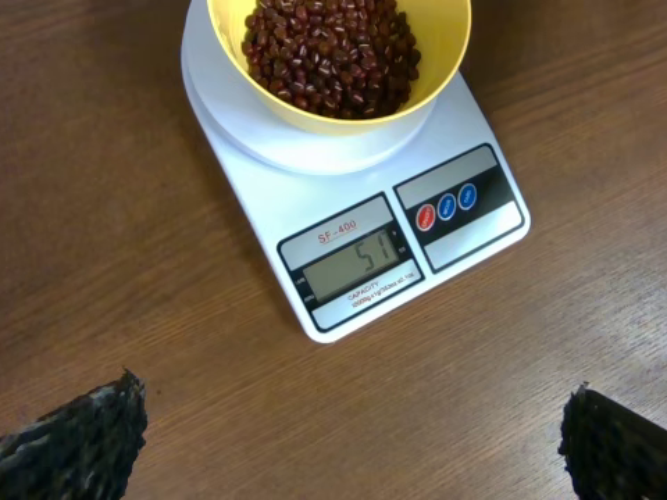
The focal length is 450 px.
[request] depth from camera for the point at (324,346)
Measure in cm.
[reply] That's 26.2 centimetres.
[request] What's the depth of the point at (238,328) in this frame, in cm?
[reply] Depth: 25.9 centimetres.
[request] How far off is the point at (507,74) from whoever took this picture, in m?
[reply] I'd say 0.298 metres.
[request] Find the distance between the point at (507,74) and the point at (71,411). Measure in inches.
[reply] 12.2 inches or so.
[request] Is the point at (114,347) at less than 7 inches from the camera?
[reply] No
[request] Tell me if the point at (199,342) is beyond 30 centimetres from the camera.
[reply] No
